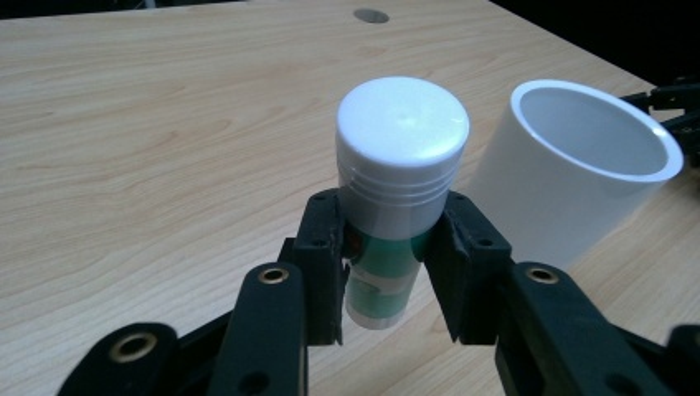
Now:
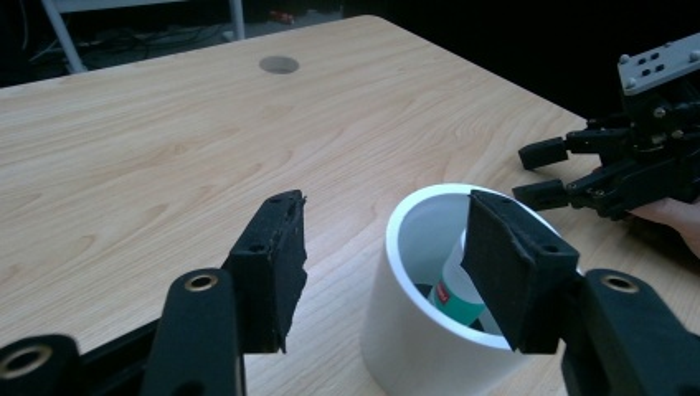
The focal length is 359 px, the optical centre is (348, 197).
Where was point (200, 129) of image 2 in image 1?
[307, 57]
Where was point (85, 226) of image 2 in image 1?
[221, 113]
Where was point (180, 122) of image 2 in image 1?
[290, 50]
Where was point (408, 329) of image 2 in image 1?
[524, 173]
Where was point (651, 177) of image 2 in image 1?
out of view
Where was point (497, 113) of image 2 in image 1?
[576, 76]
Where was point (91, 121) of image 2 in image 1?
[217, 40]
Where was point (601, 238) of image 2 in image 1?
[677, 186]
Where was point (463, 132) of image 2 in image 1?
hidden
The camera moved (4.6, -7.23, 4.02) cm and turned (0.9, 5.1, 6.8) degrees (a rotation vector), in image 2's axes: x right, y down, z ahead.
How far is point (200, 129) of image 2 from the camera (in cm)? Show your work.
Same point in image 1: (307, 57)
Lens distortion: small
Corrected for the turn = (307, 57) rotated by (-0.9, -5.1, -6.8) degrees = (258, 69)
Parallax in y = 69 − 129 = -60 px
Pixels from centre = 69 − 197 = -128 px
Depth = (focal length × move down − pixels from centre × move ahead) / parallax = (359 × (-7.23) − (-128) × 4.02) / (-60) = (-2595.57 − (-514.56)) / (-60) = -2081.01 / (-60) = 34.7 cm
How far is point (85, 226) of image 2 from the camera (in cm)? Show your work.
Same point in image 1: (221, 113)
Lens distortion: small
Corrected for the turn = (221, 113) rotated by (-0.9, -5.1, -6.8) degrees = (175, 134)
Parallax in y = 134 − 226 = -92 px
Pixels from centre = 134 − 197 = -63 px
Depth = (focal length × move down − pixels from centre × move ahead) / parallax = (359 × (-7.23) − (-63) × 4.02) / (-92) = (-2595.57 − (-253.26)) / (-92) = -2342.31 / (-92) = 25.5 cm
